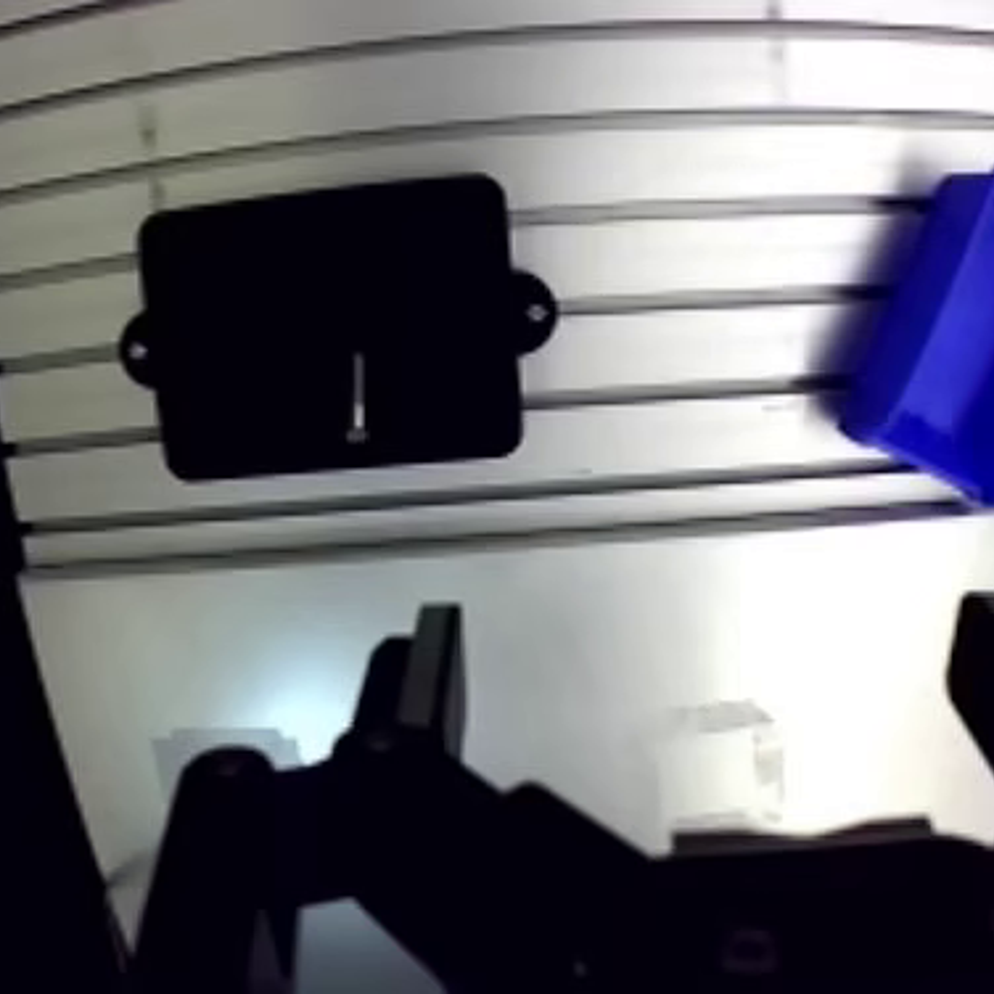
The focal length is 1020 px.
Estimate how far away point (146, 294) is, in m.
0.513
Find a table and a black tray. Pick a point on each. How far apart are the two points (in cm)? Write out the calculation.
Table: pixel (688, 162), depth ≈ 51.5 cm
Black tray: pixel (239, 289), depth ≈ 51.7 cm
Gap in the image plane ≈ 24.9 cm
Depth gap = 51.7 − 51.5 = 0.2 cm
Distance = √(gap in the image plane² + depth gap²) = √(24.9² + 0.2²) = 24.9 cm
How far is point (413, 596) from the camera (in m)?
0.572
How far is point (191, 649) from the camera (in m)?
0.580
